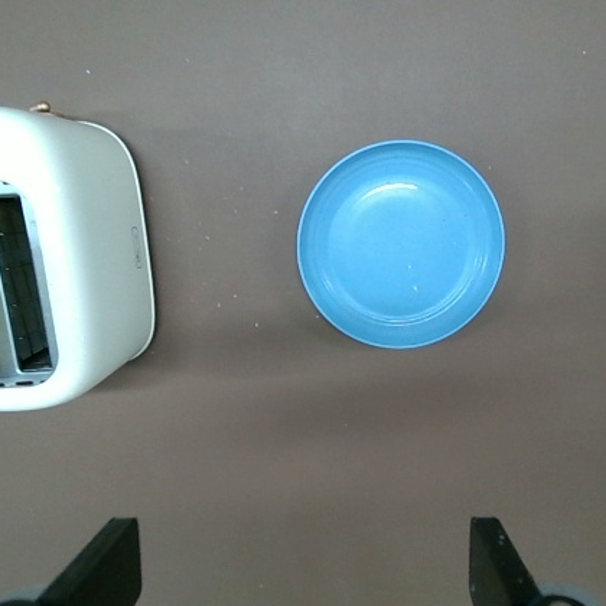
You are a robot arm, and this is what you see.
The distance from the fingertips to the blue plate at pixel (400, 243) is 412 mm.
With the gripper as reference, the toaster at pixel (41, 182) sits to the left.
Along where the gripper points, the separation between its tips and the toaster is 232 mm.
